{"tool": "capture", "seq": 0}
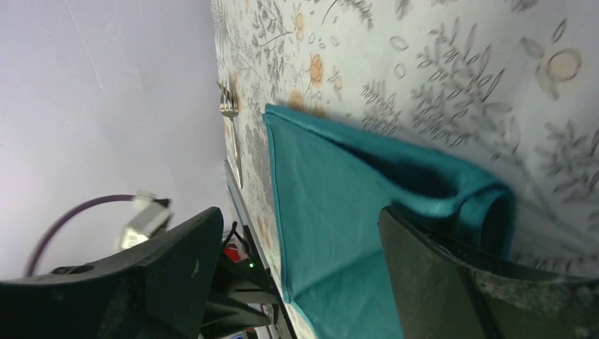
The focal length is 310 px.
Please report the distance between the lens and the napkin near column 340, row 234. approx. 21.4 cm
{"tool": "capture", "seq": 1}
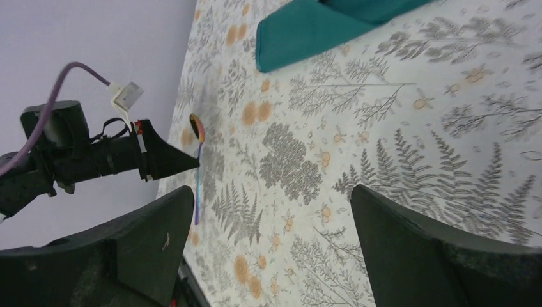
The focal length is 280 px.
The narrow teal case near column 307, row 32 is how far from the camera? approx. 32.0 cm
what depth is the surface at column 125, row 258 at approx. 8.1 cm
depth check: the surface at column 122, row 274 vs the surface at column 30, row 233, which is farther the surface at column 30, row 233
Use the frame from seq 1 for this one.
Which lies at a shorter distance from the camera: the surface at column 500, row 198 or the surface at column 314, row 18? the surface at column 500, row 198
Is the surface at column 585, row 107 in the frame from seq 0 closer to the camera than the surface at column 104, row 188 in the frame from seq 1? yes
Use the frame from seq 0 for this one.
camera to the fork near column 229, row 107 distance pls approx. 47.7 cm
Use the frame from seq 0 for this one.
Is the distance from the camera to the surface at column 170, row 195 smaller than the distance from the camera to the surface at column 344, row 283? no
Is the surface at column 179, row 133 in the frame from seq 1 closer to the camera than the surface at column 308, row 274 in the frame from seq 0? no
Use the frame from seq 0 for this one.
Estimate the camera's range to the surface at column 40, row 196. approx. 64.5 cm
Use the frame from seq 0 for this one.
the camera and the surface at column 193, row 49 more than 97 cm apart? no
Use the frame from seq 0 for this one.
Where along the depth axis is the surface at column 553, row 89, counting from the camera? approx. 8.0 cm
